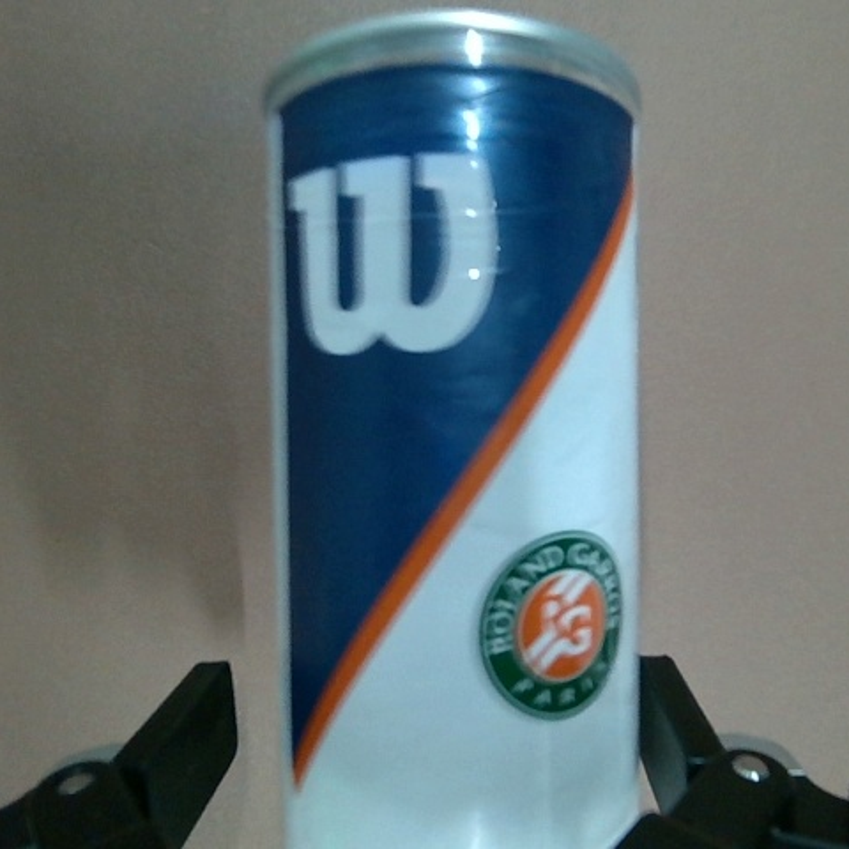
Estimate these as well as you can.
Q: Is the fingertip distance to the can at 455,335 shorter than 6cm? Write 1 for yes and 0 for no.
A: 0
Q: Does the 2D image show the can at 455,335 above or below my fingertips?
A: above
